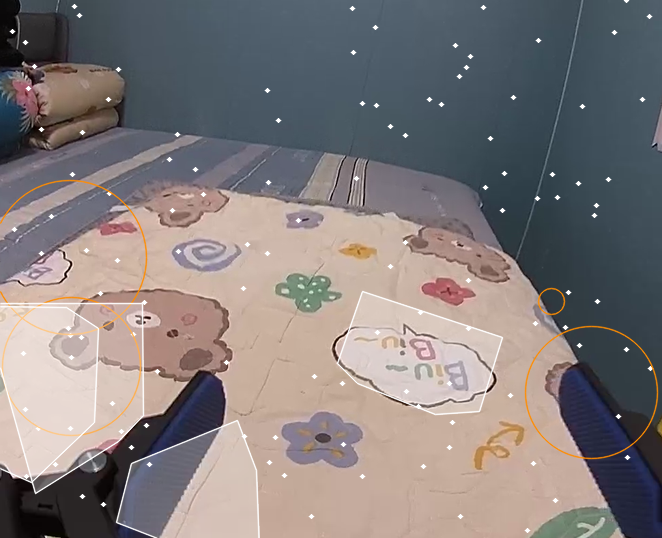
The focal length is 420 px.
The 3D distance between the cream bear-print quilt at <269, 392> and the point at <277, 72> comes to 64.3 in.
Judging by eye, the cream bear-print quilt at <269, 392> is 17.0 in from the camera.
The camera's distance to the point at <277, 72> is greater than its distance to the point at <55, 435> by 55.4 in.
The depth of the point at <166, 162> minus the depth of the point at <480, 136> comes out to -12.6 in.
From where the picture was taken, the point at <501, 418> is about 16.2 in away.
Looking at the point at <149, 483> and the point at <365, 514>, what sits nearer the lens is the point at <149, 483>.
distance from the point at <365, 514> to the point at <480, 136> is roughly 66.9 in
